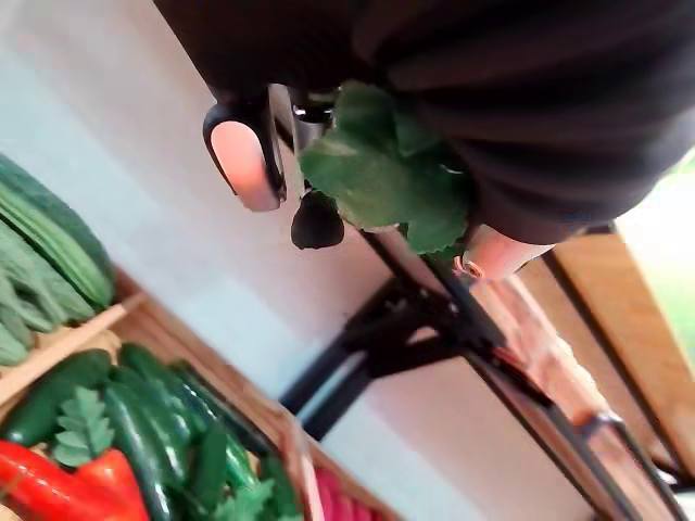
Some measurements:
Find which of the point at <134, 456> and the point at <304, 40> lies farther from the camera. Use a full sentence.

Between the point at <134, 456> and the point at <304, 40>, the object deeper in the scene is the point at <134, 456>.

what depth is the point at <409, 160> at
Use a full sentence.

Looking through the camera, the point at <409, 160> is about 78mm away.

Is the point at <66, 321> nearer the camera than the point at <624, 37>, or is it the reverse? Use a full sentence.

In the comparison between the point at <66, 321> and the point at <624, 37>, the closer to the camera is the point at <624, 37>.

Which one is closer up, the point at <42, 244> or the point at <350, 156>? Use a full sentence.

In this photo, of the point at <42, 244> and the point at <350, 156>, the one closer to the camera is the point at <350, 156>.

Tell me how far it is between the point at <409, 160> and the point at <304, 40>. Use a full sentence.

A straight line from the point at <409, 160> to the point at <304, 40> would be 33mm long.

